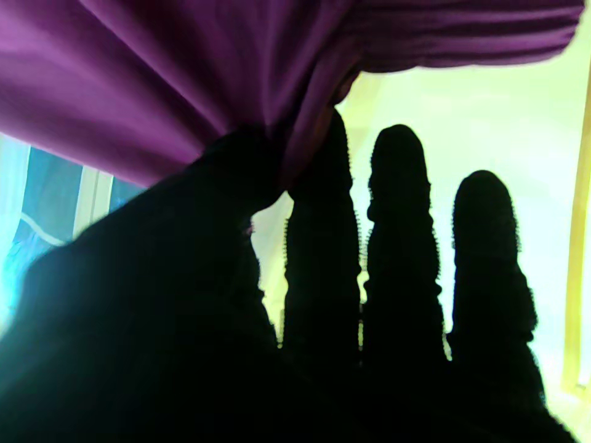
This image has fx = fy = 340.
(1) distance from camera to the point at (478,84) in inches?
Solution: 13.5 inches
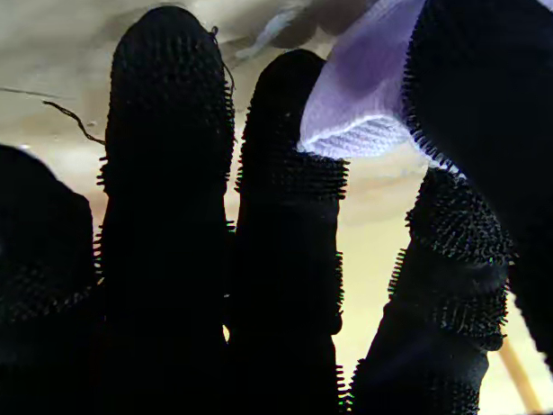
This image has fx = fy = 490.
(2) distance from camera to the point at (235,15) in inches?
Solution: 2.8 inches
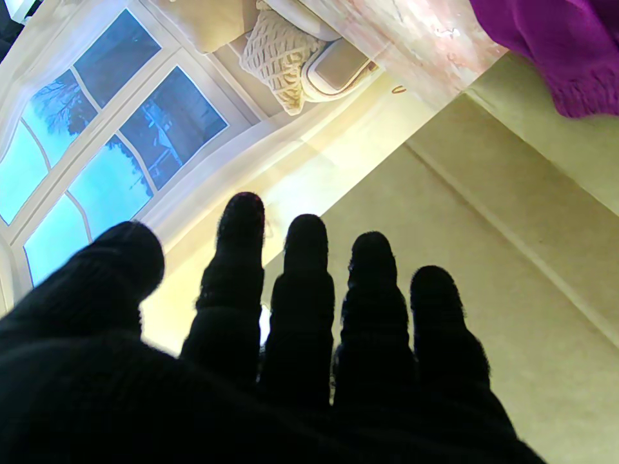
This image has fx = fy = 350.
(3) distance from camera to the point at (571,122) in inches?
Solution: 9.0 inches
